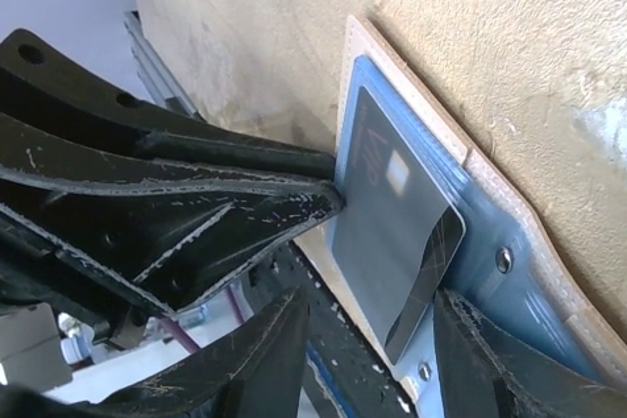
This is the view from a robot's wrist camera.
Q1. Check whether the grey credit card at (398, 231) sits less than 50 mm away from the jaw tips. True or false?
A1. true

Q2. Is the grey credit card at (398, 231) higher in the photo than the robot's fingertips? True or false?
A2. true

